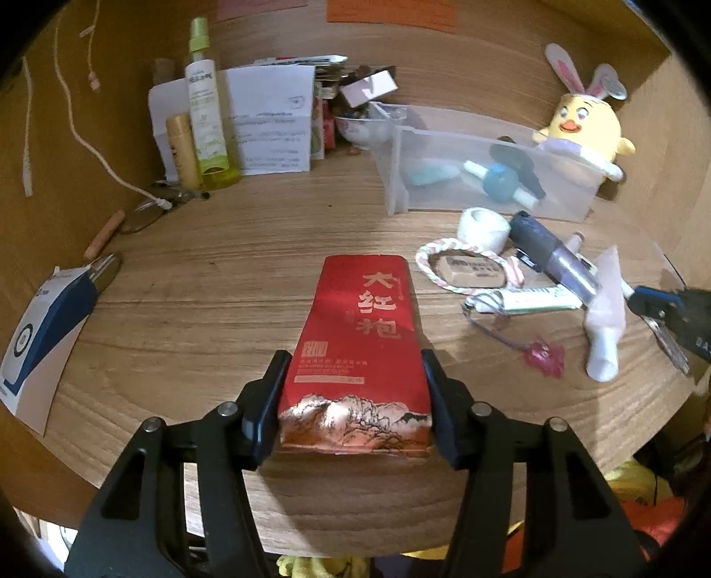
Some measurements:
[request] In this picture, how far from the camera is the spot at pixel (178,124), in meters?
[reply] About 0.220 meters
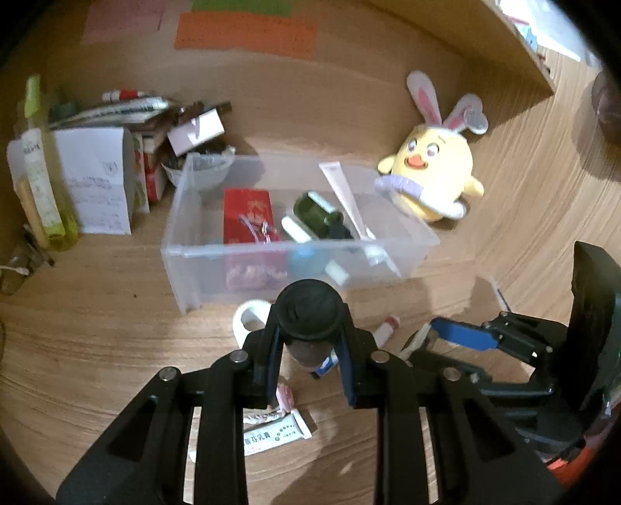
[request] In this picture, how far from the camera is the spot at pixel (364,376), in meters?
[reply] About 0.072 meters
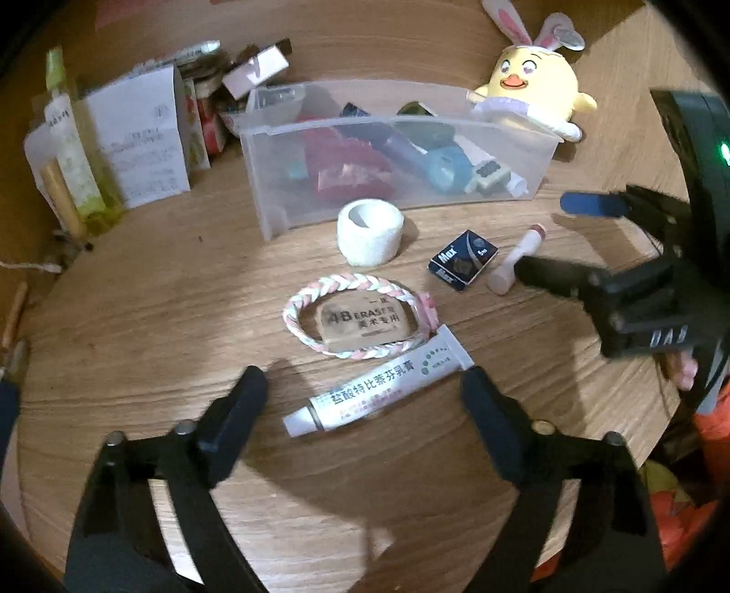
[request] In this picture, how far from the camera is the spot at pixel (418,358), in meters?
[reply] About 0.119 meters
